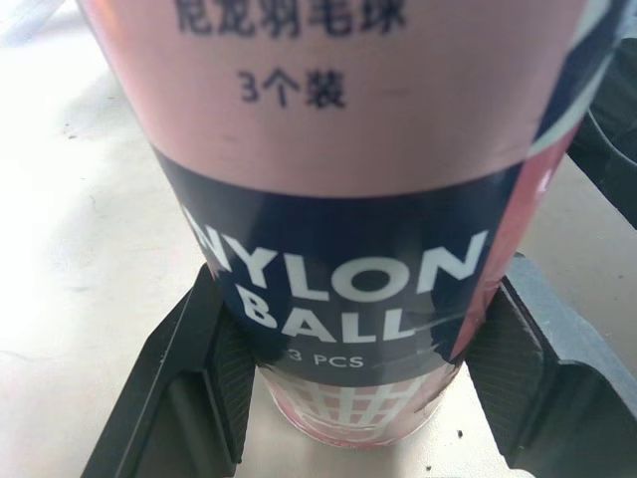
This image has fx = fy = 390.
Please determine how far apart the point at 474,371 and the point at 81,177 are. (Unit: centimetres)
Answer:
18.6 cm.
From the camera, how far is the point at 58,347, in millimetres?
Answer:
121 mm.
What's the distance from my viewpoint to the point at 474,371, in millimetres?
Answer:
82 mm.
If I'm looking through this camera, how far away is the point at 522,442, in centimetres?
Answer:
6.5 cm.
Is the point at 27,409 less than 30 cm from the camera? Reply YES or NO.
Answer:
YES.
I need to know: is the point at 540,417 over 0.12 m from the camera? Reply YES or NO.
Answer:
NO.
